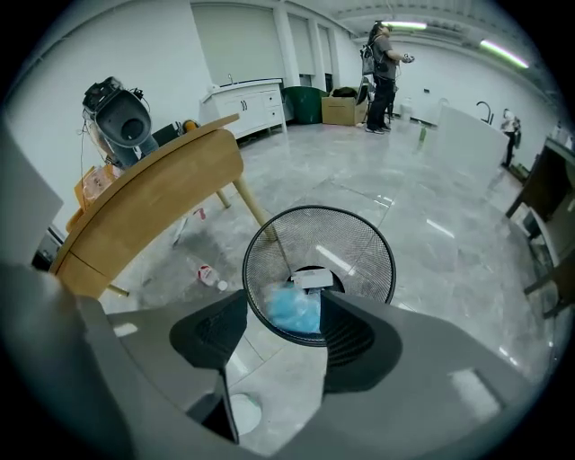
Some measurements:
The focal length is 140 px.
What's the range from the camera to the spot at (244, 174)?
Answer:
~103.7 centimeters
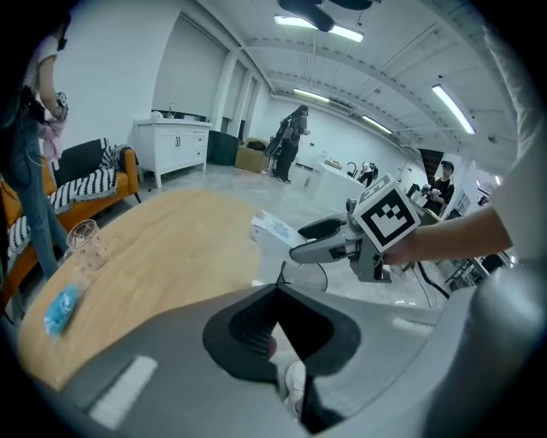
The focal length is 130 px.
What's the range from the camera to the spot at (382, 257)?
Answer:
~16.7 centimeters
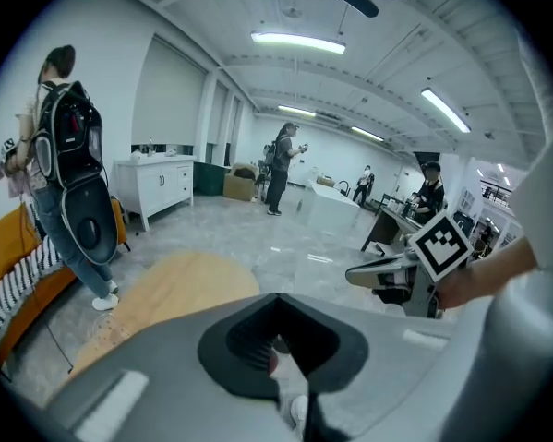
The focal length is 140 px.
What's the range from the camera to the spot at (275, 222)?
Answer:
~216.2 centimeters
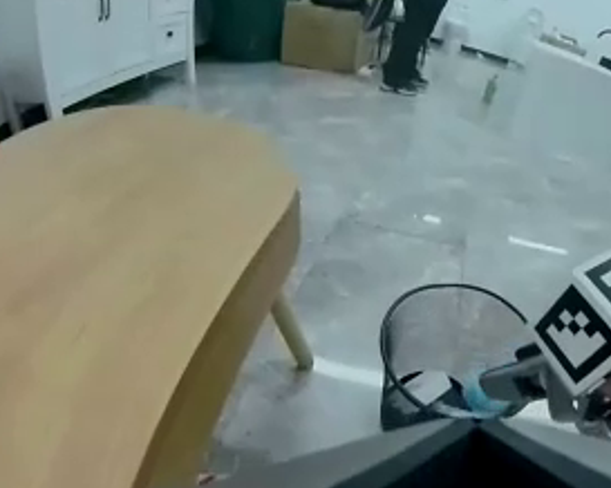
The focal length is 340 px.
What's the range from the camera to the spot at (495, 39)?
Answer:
~399.7 centimeters
